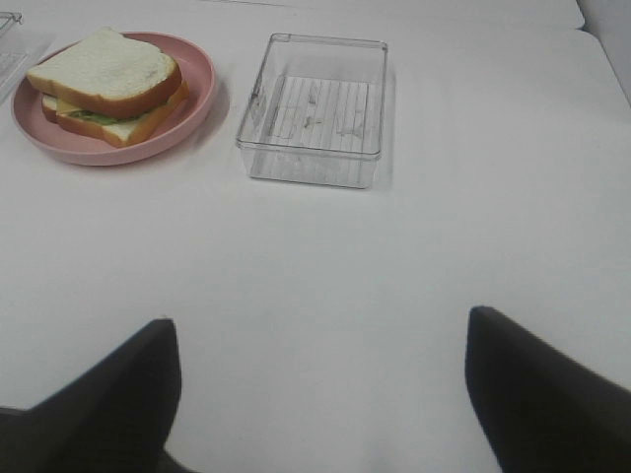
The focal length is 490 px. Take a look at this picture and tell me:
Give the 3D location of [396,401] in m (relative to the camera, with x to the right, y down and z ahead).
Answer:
(0.056, 0.126, 0.341)

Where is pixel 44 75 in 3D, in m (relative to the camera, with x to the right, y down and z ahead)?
(-0.262, -0.139, 0.482)

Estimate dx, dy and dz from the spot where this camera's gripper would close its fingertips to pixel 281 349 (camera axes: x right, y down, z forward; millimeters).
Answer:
(-26, 65, 243)

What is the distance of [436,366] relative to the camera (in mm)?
358

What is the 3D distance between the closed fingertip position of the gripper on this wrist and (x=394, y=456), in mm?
239

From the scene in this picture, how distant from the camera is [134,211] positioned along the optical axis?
445 millimetres

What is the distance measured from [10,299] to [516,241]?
1.366 feet

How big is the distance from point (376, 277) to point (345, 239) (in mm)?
45

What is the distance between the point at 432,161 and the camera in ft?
1.619

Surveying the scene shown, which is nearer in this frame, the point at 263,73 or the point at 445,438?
the point at 445,438

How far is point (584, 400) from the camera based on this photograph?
7.7 centimetres

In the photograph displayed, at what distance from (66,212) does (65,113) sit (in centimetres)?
10.9

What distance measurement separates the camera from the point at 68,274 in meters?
0.402

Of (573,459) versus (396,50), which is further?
(396,50)

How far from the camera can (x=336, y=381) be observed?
0.349 metres

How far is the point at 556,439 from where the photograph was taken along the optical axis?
0.269 feet

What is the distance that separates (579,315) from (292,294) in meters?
0.224

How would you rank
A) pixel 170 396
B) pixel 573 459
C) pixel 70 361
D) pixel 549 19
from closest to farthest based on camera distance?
pixel 573 459
pixel 170 396
pixel 70 361
pixel 549 19

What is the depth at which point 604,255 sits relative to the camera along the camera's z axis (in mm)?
425

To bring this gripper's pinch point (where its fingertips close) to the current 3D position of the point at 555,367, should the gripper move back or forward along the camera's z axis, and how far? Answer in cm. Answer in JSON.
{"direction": "back", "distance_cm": 3.2}

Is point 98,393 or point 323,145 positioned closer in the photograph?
point 98,393

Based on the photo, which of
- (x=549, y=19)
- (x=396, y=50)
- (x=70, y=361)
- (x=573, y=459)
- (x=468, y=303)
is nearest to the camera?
(x=573, y=459)

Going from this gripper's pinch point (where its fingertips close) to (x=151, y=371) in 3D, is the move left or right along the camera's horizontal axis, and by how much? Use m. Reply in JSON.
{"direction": "left", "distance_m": 0.034}

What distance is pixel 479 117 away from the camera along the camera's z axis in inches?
21.18

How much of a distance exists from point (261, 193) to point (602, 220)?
311 mm

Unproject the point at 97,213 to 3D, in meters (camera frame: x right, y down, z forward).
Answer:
(-0.195, -0.005, 0.442)

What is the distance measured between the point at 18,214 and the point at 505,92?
51.5 centimetres
